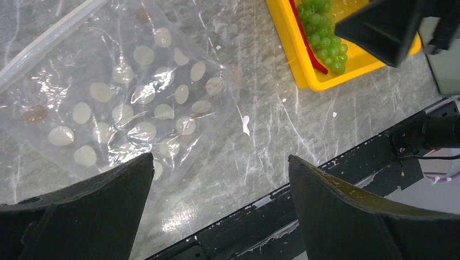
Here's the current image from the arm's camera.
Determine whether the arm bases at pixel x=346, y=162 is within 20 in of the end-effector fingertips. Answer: Yes
